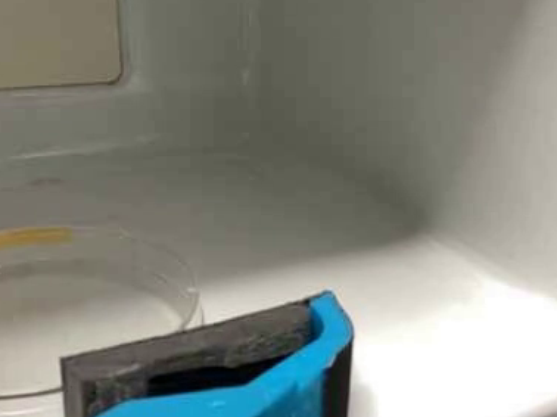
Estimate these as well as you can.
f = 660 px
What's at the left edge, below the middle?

It is a clear, round glass dish or plate, partly cut off by the edge of the picture.

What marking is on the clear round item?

A yellow-orange streak

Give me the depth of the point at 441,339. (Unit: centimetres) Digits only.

21.0

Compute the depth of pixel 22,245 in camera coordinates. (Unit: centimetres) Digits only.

23.0

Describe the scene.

The view is inside a white, box-like compartment that looks like a microwave, with a pale panel on the wall at the upper left. A clear, round glass dish or plate with a yellow-orange mark sits on the floor at the left. The blue and black gripper reaches in from the bottom.

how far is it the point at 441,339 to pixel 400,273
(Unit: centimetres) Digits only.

4.2

